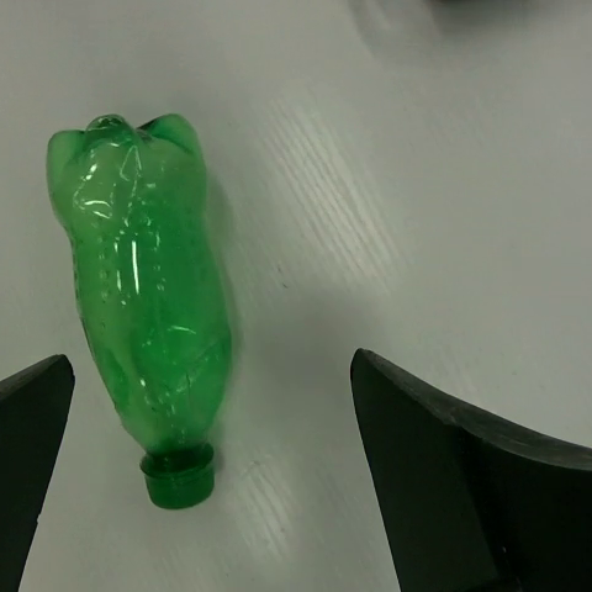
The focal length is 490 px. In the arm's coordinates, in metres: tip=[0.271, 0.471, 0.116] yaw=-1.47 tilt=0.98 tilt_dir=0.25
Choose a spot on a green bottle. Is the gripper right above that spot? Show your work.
Green bottle: pixel (125, 184)
Where the gripper would land: (254, 356)
Offset right in the image ~ -0.038 m
Offset up in the image ~ 0.065 m
Image right, in the arm's axes = (cos(yaw), sin(yaw)) = (cos(-1.47), sin(-1.47)) = (0.101, -0.995)
Image up, in the arm's axes = (-sin(yaw), cos(yaw)) = (0.995, 0.101)
Move = offset right * image right + offset up * image up = -0.038 * (0.101, -0.995) + 0.065 * (0.995, 0.101) = (0.061, 0.044) m
Target = tip + move = (0.271, 0.471) + (0.061, 0.044) = (0.332, 0.515) m
Distance to move = sqrt(0.061**2 + 0.044**2) = 0.075 m
Lined up (within 0.02 m)? 0.075 >= 0.02, so no
